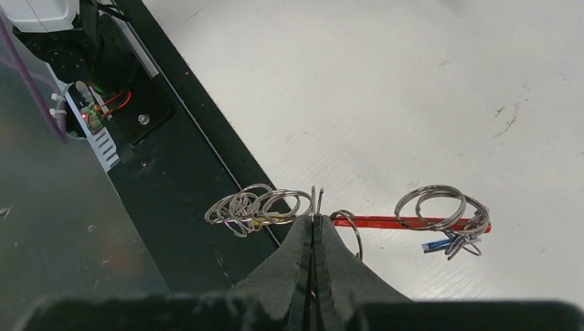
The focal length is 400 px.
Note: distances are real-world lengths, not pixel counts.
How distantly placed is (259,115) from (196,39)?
144mm

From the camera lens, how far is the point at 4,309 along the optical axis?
50.8 centimetres

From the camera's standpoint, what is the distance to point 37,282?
1.650ft

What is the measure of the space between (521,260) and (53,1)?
502mm

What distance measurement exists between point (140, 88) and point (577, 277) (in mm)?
527

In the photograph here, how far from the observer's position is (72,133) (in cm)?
54.3

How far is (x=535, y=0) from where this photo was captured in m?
0.409

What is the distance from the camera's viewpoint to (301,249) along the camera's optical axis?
106 millimetres

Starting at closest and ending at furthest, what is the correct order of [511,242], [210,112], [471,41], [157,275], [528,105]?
[511,242], [528,105], [471,41], [157,275], [210,112]

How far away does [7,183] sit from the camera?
21.81 inches

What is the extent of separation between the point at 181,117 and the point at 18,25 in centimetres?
17.9

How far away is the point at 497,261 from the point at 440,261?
2.07 inches

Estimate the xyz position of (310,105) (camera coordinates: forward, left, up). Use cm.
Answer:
(45.3, -2.2, 6.8)

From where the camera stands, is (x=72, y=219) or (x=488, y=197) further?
(x=72, y=219)

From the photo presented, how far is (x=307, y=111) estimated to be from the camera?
0.452m

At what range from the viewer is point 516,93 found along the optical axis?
391 millimetres

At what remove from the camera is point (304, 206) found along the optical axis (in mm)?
425

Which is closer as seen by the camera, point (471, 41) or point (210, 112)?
point (471, 41)

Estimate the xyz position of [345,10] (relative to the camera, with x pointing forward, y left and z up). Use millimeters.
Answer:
(470, -65, 185)

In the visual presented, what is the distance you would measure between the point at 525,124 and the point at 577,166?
61 millimetres

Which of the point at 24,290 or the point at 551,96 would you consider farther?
the point at 24,290

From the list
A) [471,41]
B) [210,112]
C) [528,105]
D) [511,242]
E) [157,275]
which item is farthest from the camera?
[210,112]

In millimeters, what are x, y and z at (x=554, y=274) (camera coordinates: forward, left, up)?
(343, -241, -100)
